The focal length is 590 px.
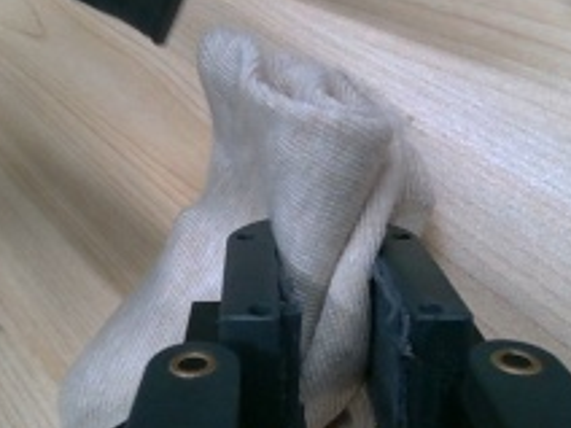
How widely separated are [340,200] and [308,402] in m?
0.029

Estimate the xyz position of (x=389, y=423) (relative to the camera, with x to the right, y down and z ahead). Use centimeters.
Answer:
(1.3, 2.6, 7.2)

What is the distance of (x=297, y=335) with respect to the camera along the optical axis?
72 millimetres

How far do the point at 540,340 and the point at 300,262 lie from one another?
5.7 centimetres

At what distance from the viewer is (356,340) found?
0.256 feet

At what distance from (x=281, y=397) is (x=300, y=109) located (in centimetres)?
3.5

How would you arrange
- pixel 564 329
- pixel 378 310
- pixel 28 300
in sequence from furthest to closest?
pixel 28 300
pixel 564 329
pixel 378 310

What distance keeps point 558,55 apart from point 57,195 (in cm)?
13.6

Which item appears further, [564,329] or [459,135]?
[459,135]

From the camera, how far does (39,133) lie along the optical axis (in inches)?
7.28

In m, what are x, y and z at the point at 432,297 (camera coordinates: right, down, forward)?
(0.017, 0.010, 0.068)

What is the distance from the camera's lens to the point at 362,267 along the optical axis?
7.8cm

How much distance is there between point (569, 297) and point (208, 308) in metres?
0.070

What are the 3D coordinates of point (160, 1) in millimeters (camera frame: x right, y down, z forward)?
(-20, -34, 94)

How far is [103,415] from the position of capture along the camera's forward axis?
0.096 m

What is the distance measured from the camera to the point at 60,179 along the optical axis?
17.2 cm

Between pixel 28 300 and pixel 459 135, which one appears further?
pixel 28 300

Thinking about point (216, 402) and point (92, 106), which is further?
point (92, 106)

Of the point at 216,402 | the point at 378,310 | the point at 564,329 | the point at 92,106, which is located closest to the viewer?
the point at 216,402

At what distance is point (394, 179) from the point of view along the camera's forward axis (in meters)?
0.083

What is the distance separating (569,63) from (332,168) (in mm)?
85

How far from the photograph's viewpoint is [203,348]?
0.063 m

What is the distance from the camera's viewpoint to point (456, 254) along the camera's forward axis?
0.121 m
